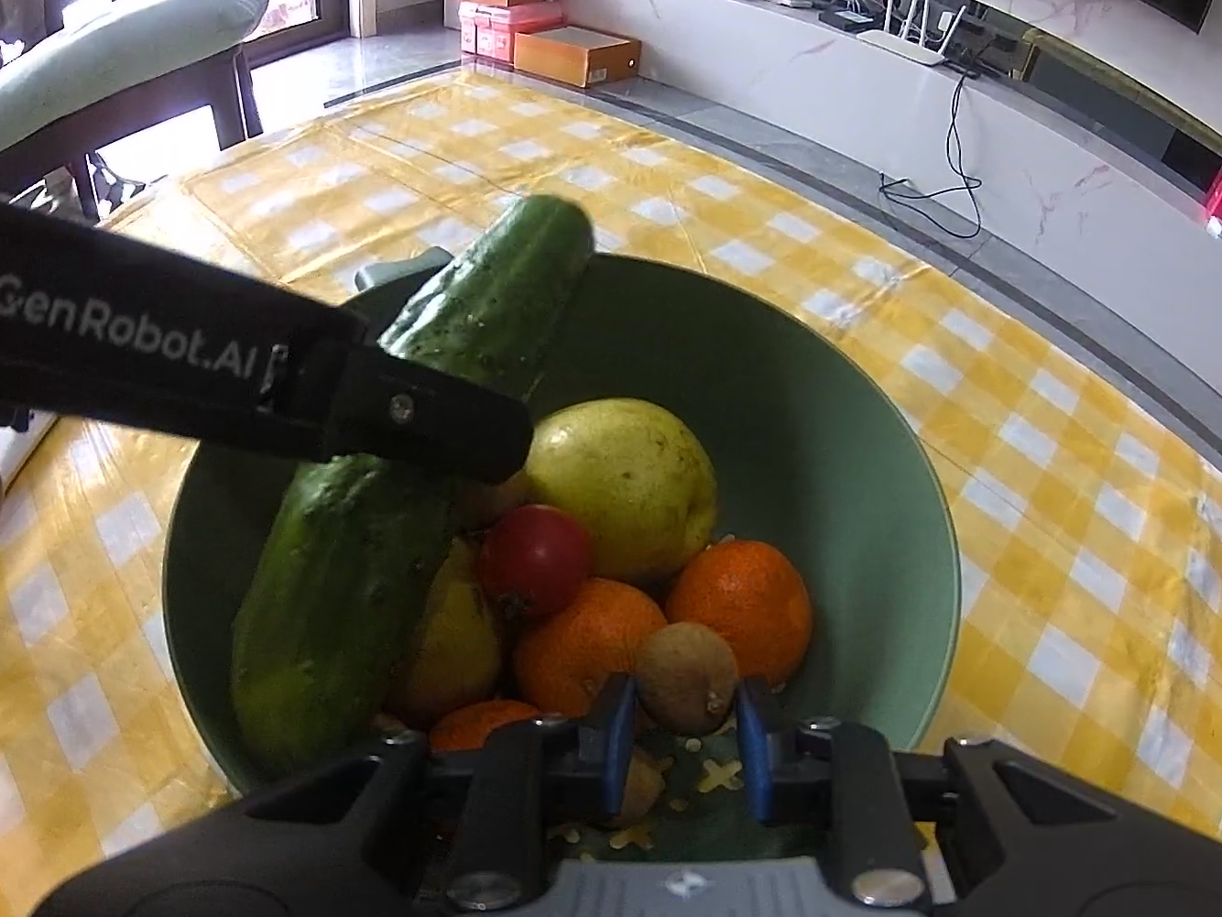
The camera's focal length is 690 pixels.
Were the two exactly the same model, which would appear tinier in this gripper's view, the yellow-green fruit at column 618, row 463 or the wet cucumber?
the yellow-green fruit
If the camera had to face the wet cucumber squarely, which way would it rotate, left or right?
left
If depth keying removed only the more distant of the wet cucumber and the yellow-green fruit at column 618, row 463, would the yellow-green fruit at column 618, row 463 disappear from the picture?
yes
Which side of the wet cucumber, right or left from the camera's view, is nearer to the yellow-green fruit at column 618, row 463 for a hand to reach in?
right
